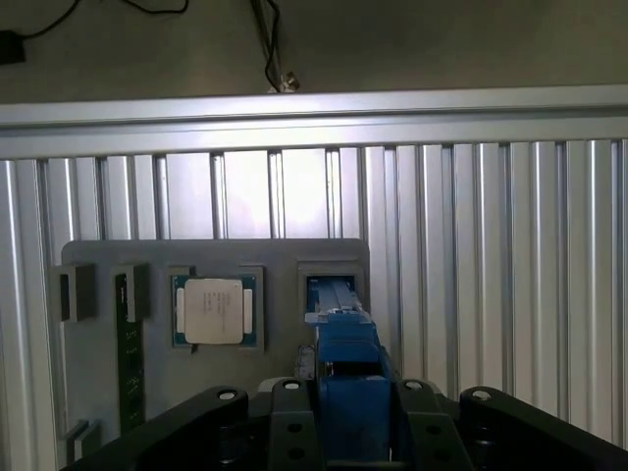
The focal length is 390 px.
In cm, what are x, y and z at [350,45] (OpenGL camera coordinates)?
(10.4, 54.2, -107.1)

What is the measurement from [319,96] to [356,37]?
37.02 inches

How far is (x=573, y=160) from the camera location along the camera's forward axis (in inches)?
10.61

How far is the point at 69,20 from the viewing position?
1059 mm

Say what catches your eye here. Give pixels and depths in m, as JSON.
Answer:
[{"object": "green memory stick", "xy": [129, 363], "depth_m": 0.245}]

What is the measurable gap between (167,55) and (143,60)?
67 millimetres

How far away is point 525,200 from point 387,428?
0.221 metres

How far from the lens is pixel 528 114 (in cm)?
26.7

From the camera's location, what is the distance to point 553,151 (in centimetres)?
26.9

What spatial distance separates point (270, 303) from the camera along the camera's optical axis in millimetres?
260

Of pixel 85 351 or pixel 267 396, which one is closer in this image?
pixel 267 396

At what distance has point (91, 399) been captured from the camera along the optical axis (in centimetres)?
26.1

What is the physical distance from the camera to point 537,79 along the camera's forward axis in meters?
1.086

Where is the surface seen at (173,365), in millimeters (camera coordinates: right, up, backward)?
(-96, -86, -262)

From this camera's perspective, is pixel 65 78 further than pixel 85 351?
Yes

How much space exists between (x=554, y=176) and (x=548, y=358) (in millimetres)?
130

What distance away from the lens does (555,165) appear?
0.886 ft
